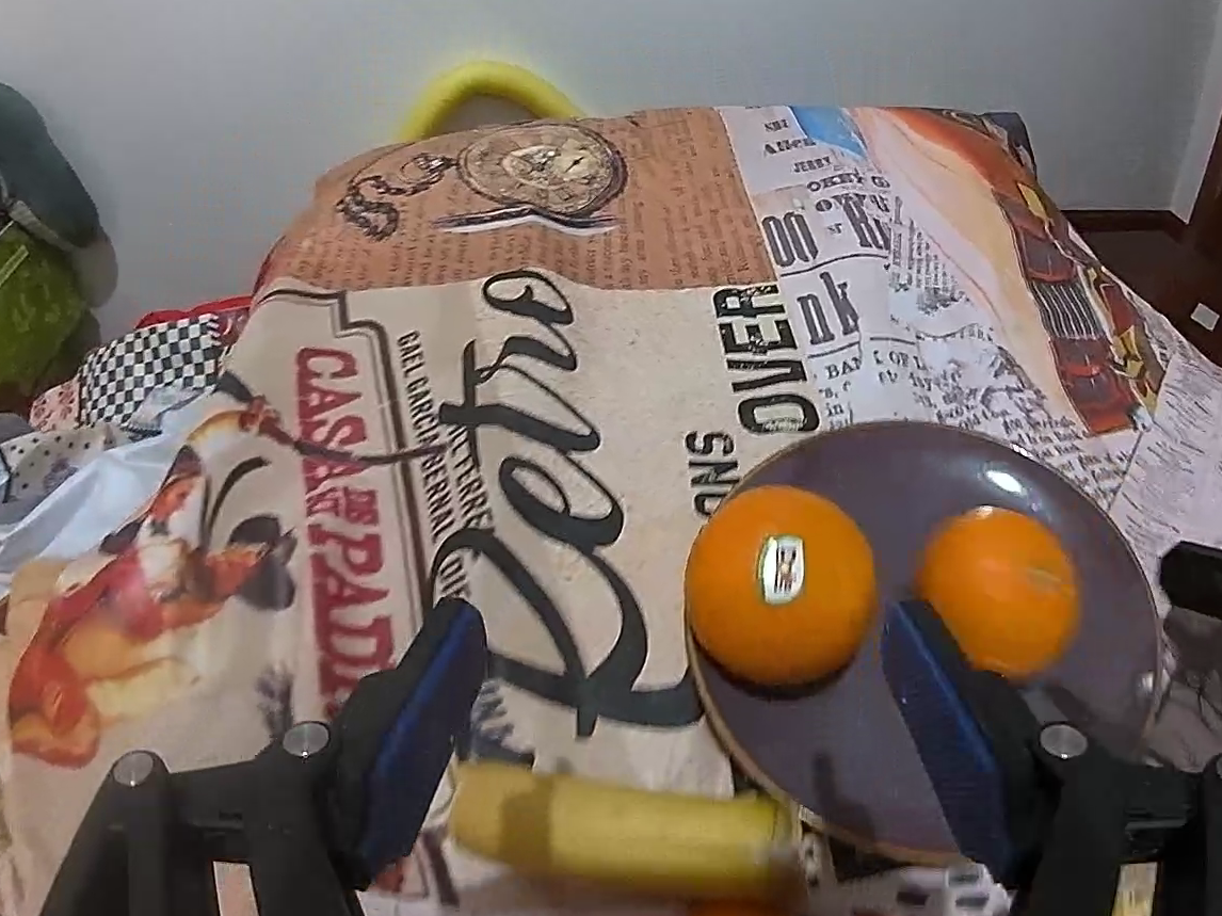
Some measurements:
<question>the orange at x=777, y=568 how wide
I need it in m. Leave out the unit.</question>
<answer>0.062</answer>
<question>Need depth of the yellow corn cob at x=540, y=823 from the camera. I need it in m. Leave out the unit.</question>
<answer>0.163</answer>
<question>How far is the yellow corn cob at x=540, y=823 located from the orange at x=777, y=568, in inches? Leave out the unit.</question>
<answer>4.1</answer>
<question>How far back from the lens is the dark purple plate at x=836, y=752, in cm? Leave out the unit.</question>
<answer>20.3</answer>
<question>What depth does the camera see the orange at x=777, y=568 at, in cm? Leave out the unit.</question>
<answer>19.2</answer>
